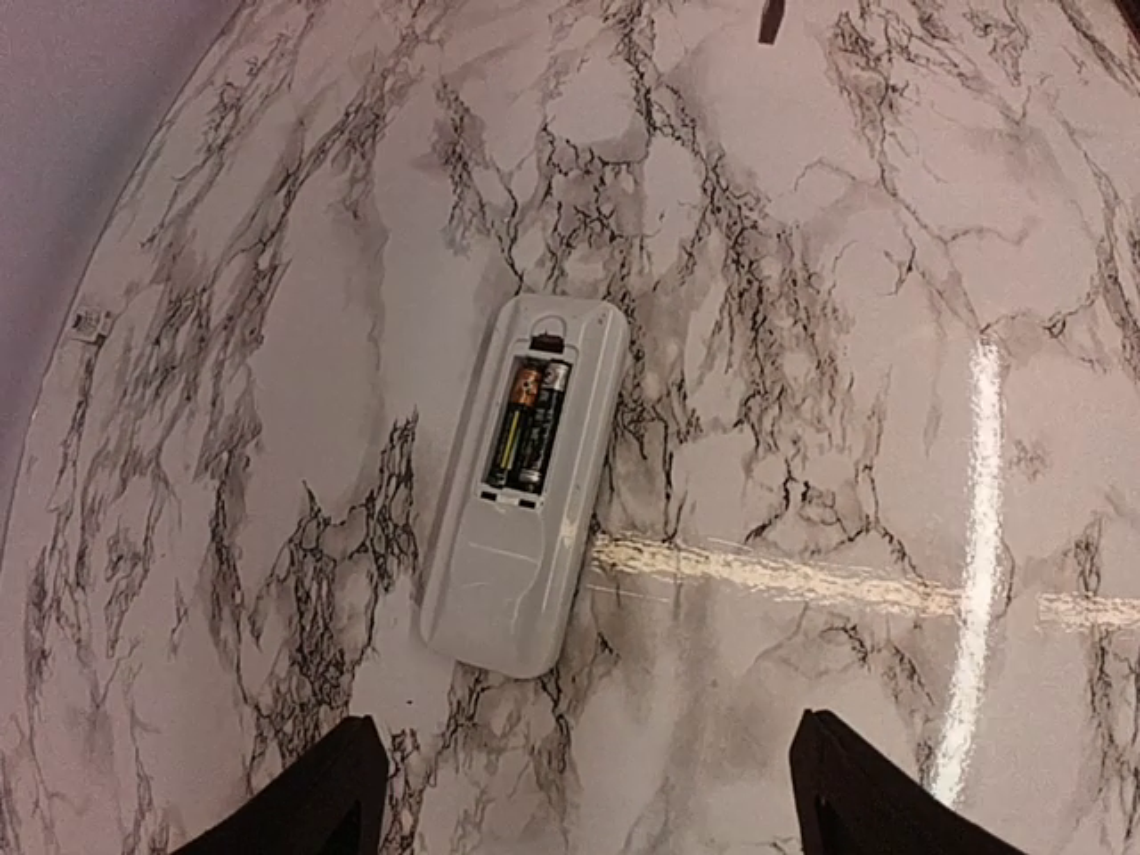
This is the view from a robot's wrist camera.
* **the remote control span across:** 2.0 inches
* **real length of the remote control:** 5.1 inches
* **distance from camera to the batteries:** 7.8 inches
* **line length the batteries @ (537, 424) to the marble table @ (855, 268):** 5.4 inches
